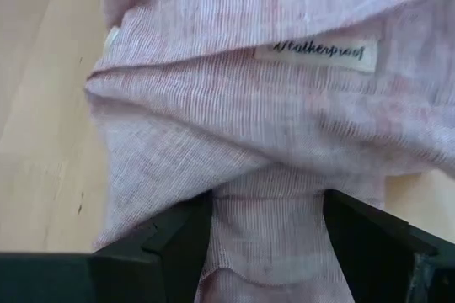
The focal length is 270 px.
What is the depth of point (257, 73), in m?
0.091
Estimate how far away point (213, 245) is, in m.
0.105
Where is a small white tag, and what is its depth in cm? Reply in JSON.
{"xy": [349, 53], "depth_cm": 9.3}
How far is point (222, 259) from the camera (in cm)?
10.4
